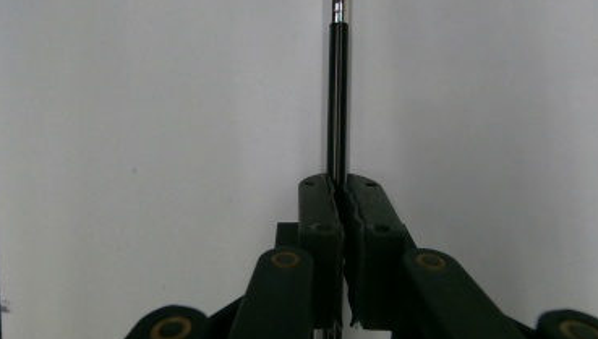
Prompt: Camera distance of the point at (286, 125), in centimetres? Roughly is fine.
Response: 11 cm.

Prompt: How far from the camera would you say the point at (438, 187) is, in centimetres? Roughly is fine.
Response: 11 cm.

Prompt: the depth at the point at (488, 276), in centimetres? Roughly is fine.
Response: 11 cm.

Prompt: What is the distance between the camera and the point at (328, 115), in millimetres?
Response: 115 mm.

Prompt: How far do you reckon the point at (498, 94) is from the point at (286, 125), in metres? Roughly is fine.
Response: 0.07 m.

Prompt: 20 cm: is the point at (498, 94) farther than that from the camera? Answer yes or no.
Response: No.

